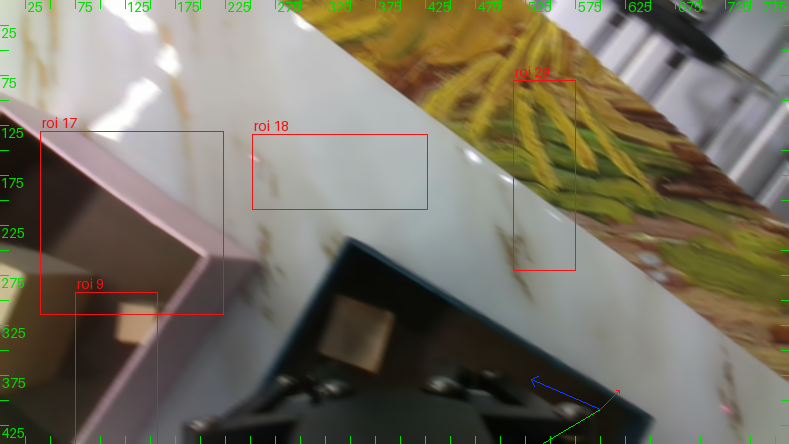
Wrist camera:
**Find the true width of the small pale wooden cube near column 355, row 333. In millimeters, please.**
31 millimeters

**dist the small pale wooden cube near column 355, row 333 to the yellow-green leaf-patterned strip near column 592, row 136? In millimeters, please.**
169 millimeters

